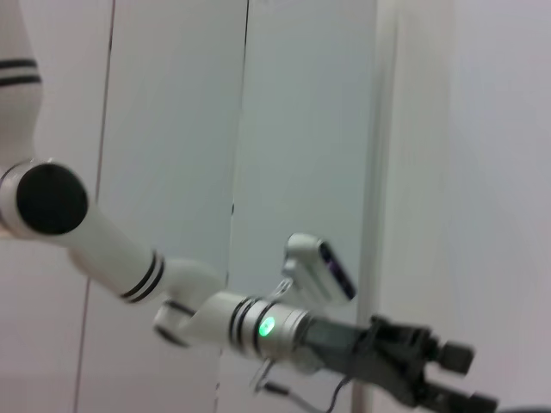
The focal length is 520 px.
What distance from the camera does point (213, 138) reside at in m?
1.607

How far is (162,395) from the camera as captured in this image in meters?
1.638

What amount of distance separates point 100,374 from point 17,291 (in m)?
0.351

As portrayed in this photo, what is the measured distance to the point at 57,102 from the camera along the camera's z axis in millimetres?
1519

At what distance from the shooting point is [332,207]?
1471 mm

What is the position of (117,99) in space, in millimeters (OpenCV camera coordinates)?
(-486, -323, 1558)

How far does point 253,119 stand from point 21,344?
96.1cm

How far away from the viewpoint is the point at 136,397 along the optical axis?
1.626 metres

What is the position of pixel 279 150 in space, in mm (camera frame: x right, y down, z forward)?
(-6, -172, 1551)

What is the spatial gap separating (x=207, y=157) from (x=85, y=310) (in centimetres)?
59.3

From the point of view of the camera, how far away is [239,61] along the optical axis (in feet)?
5.244

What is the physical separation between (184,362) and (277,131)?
2.550ft

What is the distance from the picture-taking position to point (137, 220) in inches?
62.39

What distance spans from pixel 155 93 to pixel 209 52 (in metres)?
0.204

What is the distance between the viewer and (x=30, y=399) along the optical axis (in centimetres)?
156.8

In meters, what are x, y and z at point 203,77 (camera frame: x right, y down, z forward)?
(-0.236, -0.398, 1.589)

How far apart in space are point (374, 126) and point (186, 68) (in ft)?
1.959

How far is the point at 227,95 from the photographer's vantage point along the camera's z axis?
1.602 meters
